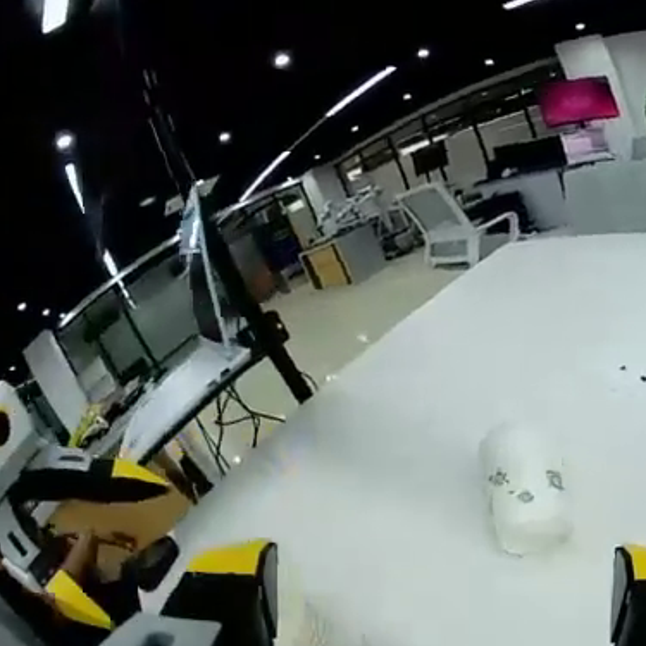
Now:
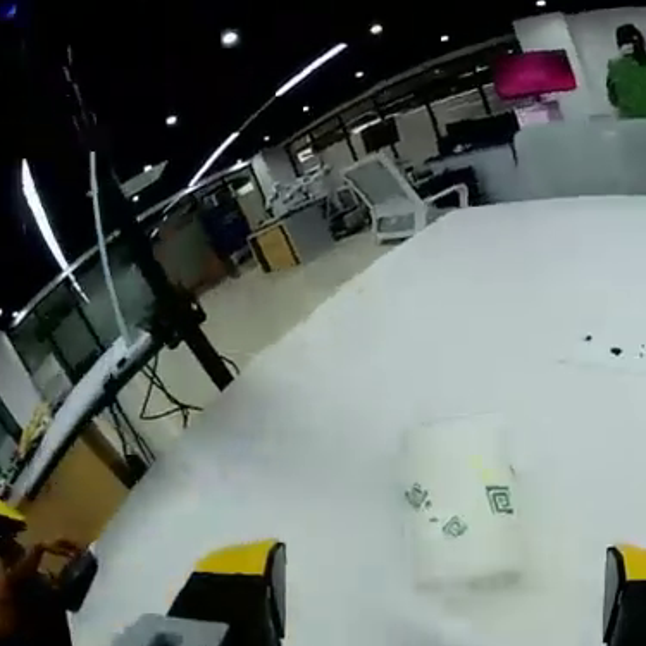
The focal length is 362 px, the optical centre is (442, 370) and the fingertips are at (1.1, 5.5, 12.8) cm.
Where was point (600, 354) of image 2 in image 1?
[631, 381]
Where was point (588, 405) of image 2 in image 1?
[621, 421]
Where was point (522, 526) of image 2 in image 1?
[568, 507]
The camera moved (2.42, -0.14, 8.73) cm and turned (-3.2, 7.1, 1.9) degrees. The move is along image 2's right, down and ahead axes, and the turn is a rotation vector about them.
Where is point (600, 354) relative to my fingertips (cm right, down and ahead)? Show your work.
In image 1: (631, 381)
Lens distortion: too large to triangulate
Depth by eye ≈ 30.4 cm
Right of the camera ≈ 14.2 cm
Down from the camera ≈ -1.5 cm
Offset = (right, down, depth) - fingertips = (14.2, -1.5, 30.4) - (1.1, 5.5, 12.8) = (13.1, -7.0, 17.6) cm
Is that point where the fingertips would close? no
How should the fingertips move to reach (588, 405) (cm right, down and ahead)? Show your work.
In image 1: (621, 421)
Lens distortion: too large to triangulate
Depth by eye ≈ 26.2 cm
Right of the camera ≈ 11.2 cm
Down from the camera ≈ 2.7 cm
Offset = (right, down, depth) - fingertips = (11.2, 2.7, 26.2) - (1.1, 5.5, 12.8) = (10.1, -2.8, 13.4) cm
Is that point where the fingertips would close? no
